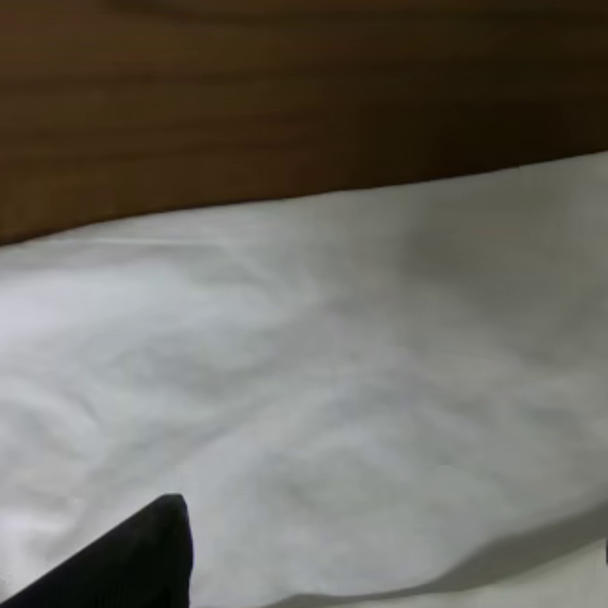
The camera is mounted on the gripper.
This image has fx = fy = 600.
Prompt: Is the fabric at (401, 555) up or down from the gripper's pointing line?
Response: down

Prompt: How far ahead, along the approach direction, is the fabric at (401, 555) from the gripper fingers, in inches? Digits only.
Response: 3

